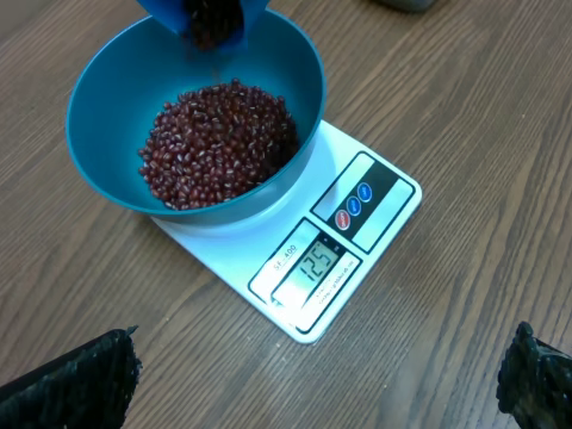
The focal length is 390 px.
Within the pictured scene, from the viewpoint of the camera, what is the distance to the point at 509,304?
0.266 m

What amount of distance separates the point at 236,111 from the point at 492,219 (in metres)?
0.218

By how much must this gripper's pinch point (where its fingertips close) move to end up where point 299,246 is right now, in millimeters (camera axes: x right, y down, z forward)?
(2, -11, 194)

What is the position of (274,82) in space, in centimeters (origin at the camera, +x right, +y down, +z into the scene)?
(-0.8, -10.4, 30.7)

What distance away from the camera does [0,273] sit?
34.1 centimetres

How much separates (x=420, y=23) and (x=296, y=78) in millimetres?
191

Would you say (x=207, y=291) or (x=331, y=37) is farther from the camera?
(x=331, y=37)

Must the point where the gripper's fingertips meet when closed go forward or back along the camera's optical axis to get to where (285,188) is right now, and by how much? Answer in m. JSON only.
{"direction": "forward", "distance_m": 0.149}

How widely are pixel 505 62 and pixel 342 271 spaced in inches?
10.34

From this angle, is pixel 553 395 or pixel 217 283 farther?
pixel 217 283

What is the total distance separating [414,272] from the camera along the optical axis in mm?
287

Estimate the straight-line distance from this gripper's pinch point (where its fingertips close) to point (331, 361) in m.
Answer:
0.192

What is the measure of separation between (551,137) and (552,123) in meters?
0.016

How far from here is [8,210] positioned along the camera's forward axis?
365mm

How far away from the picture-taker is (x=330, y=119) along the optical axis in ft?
1.160

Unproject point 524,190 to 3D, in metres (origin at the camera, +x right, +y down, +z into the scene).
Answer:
(0.196, -0.020, 0.298)

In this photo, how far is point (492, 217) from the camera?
0.963ft

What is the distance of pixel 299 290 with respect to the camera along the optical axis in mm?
278

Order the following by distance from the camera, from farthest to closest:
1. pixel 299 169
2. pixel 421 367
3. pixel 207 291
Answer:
pixel 207 291, pixel 421 367, pixel 299 169

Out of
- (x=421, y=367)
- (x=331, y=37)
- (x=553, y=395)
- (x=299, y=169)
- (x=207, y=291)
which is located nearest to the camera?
(x=553, y=395)

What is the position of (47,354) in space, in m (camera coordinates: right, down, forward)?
(-0.178, 0.105, 0.307)

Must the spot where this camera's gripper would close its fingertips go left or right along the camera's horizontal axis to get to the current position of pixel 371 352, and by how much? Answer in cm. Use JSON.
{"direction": "right", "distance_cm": 5.2}

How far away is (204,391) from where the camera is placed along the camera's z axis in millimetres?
278

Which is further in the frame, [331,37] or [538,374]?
[331,37]

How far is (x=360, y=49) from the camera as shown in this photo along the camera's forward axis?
38.2 centimetres

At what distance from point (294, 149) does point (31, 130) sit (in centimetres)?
27.6

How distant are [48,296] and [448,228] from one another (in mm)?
323
